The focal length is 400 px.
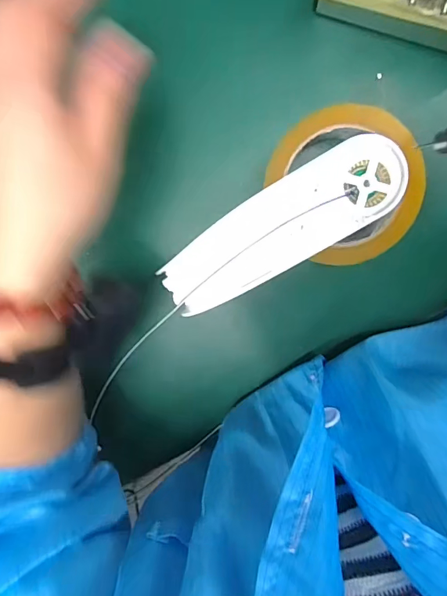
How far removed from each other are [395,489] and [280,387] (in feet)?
0.401

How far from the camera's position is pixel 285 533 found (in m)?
0.188

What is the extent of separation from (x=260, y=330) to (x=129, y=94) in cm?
21.4

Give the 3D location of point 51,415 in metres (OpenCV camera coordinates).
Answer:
(-0.115, 0.079, 0.269)

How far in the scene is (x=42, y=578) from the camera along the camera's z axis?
0.233m

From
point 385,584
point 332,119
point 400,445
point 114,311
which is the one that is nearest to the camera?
point 385,584

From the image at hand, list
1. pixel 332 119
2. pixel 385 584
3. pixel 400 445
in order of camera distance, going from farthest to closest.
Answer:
pixel 332 119
pixel 400 445
pixel 385 584

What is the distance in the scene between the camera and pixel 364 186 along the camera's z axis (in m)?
0.246

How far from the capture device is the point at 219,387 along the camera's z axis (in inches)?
14.13

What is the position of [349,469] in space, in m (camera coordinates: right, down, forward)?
(0.077, 0.104, 0.245)

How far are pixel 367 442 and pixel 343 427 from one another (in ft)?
0.073

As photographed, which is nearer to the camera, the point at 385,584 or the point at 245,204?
the point at 385,584

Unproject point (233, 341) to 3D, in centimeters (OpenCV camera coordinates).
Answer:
(0.8, 3.8, 35.3)

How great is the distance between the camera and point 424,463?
212 mm

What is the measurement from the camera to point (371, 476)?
232 millimetres

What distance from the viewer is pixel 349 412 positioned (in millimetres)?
279

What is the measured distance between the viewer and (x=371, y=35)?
0.944 feet

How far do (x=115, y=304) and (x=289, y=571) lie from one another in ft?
0.778

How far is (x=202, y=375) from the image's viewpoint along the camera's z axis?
35.8cm

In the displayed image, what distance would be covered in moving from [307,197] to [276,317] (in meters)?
0.129

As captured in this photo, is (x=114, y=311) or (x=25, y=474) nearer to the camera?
(x=25, y=474)
